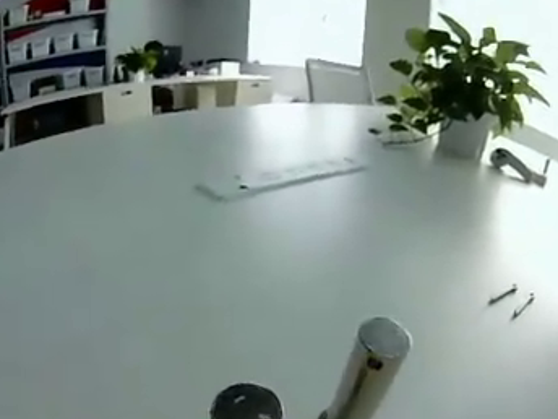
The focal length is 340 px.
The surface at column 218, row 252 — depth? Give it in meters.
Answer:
About 0.267 m
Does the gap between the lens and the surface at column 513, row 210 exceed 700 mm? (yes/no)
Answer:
No
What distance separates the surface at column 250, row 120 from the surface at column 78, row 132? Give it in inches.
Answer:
About 16.1 in
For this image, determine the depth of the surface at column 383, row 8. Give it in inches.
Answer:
About 95.3 in
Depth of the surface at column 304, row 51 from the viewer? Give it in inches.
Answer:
About 132.0 in
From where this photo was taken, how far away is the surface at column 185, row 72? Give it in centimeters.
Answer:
About 327.8 cm
